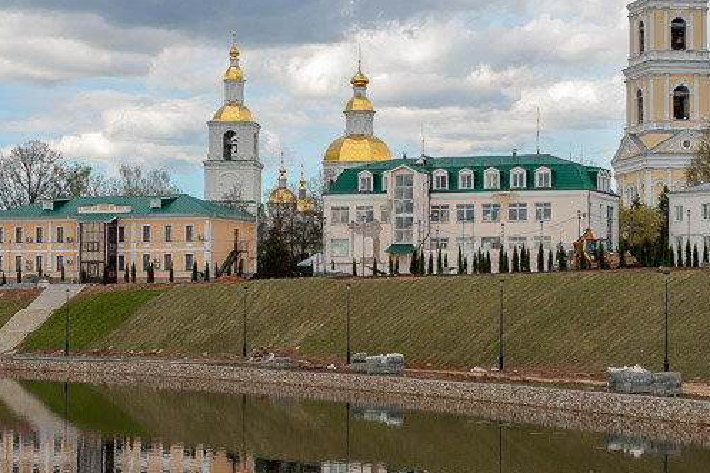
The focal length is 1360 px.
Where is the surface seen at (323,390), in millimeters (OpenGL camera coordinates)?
(-1428, -7035, -61759)

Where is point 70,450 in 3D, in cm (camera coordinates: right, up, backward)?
(-856, -647, -4090)

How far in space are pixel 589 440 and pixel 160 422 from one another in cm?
1614

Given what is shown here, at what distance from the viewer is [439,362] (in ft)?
225

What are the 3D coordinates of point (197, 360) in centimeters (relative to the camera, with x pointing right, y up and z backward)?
(-873, -693, -7553)

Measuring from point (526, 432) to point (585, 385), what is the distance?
413 inches

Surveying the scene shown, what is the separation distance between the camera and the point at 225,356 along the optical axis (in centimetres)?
7758

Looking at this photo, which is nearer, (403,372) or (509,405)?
(509,405)

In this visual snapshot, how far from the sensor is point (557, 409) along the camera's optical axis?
165 feet

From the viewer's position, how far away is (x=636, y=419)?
46.5 metres

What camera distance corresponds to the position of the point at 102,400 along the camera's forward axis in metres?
59.4

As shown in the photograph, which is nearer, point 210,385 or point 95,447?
point 95,447

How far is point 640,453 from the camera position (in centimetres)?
3828

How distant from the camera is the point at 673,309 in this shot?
63.8 m

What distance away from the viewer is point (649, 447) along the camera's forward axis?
39.6 m

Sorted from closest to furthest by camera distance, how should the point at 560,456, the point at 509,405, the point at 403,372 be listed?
the point at 560,456 < the point at 509,405 < the point at 403,372

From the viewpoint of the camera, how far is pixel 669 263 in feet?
243

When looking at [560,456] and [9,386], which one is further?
[9,386]

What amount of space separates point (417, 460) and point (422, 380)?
20.2 meters

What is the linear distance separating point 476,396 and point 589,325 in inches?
559

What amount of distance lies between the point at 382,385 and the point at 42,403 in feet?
48.2

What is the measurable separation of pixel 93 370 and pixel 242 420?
27.0 metres

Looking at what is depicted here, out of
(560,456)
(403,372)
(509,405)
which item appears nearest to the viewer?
(560,456)
